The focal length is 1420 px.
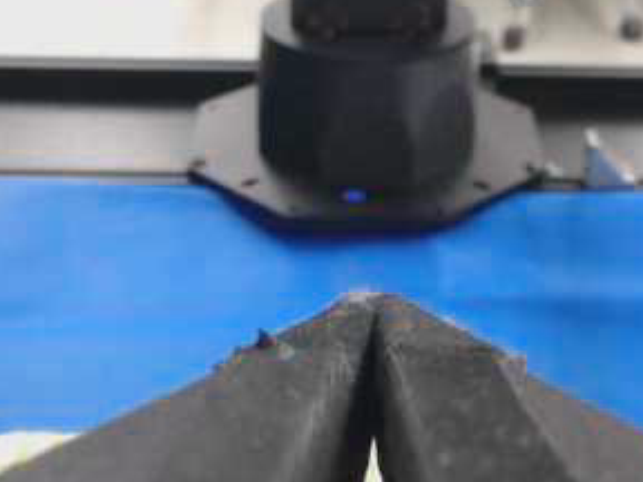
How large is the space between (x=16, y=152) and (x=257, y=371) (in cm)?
73.8

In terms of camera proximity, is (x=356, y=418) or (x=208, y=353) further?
(x=208, y=353)

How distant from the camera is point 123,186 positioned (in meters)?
0.795

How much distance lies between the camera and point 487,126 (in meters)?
0.827

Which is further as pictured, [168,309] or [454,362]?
[168,309]

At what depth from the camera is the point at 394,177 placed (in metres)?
0.742

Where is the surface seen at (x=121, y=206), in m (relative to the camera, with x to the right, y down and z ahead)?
(-0.108, -0.019, 0.775)

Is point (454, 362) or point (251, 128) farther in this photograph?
point (251, 128)

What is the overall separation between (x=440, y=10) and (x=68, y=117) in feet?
0.920

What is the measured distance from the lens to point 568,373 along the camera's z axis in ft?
2.086

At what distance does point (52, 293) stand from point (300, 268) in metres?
0.123

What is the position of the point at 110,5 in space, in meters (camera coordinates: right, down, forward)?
(-0.516, -0.577, 3.513)

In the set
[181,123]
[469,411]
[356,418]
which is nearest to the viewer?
[469,411]

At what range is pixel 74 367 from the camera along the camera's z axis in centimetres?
64.3

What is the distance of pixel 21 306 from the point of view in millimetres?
688

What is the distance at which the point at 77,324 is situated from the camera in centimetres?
67.4

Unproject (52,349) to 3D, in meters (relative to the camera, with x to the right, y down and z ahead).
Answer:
(-0.124, 0.050, 0.656)

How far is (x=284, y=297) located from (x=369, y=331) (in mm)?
545

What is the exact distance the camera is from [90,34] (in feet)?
10.980

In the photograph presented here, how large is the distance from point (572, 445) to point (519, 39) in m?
3.193

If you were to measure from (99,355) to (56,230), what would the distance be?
121 mm

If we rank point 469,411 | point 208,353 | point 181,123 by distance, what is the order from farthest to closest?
point 181,123 → point 208,353 → point 469,411

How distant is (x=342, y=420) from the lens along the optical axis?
5.35 inches
